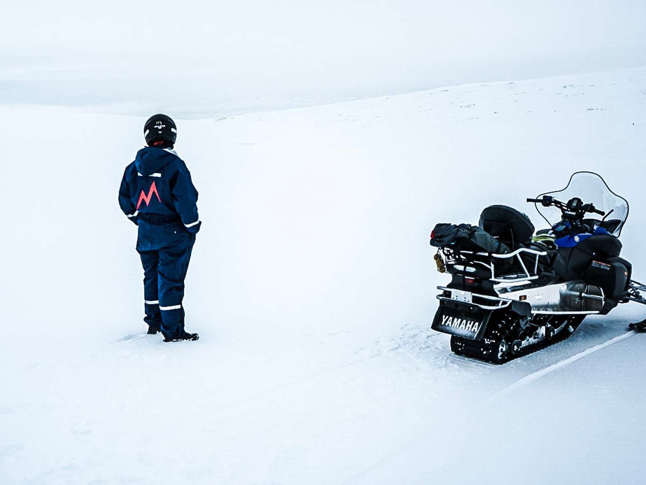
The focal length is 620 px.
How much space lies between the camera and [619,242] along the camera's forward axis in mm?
5459

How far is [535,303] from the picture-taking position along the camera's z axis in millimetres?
4781

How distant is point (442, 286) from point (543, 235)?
132 cm

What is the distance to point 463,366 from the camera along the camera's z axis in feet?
14.8

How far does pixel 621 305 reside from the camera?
21.6 feet

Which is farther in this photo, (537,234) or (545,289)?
(537,234)

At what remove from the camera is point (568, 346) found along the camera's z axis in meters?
5.08

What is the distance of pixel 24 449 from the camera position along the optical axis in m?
3.04

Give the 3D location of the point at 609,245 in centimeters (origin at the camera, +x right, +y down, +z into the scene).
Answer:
(238, 2, 541)

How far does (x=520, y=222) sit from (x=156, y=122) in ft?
9.41

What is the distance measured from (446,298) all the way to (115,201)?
9.26m

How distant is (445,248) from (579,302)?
1.29 meters

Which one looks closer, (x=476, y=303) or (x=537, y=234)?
(x=476, y=303)

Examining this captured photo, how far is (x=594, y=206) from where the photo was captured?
5.71m

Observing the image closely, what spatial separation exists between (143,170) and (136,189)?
20 centimetres

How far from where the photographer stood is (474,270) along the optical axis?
466 cm

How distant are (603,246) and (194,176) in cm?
1288

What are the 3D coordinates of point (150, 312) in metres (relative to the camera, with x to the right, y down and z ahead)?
(-1.42, 0.58, 5.02)

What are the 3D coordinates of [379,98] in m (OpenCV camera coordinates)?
(3.59, -9.32, 40.71)

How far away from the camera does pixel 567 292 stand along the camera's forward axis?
5.13 meters
